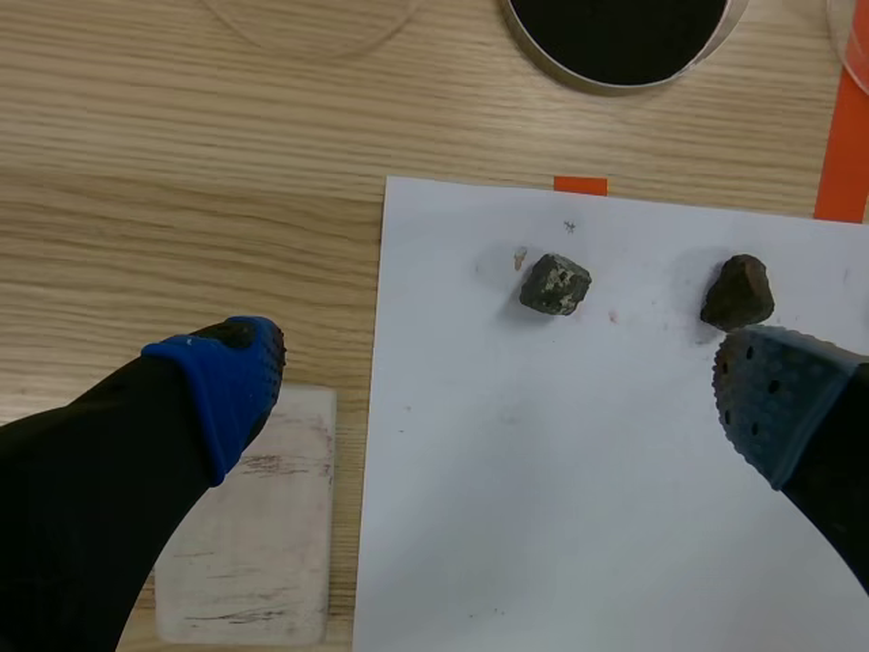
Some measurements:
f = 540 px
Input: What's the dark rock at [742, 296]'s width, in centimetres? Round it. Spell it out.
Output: Two centimetres.
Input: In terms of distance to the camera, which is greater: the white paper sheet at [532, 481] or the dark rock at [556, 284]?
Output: The white paper sheet.
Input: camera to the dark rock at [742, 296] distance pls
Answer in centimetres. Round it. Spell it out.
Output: Nineteen centimetres.
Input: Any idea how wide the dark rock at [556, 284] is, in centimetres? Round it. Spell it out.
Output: Two centimetres.
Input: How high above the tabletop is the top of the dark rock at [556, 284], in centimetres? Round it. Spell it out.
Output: Two centimetres.
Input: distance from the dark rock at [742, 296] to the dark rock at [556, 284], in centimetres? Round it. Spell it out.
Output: Seven centimetres.
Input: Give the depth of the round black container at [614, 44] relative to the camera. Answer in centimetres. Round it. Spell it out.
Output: Eighteen centimetres.
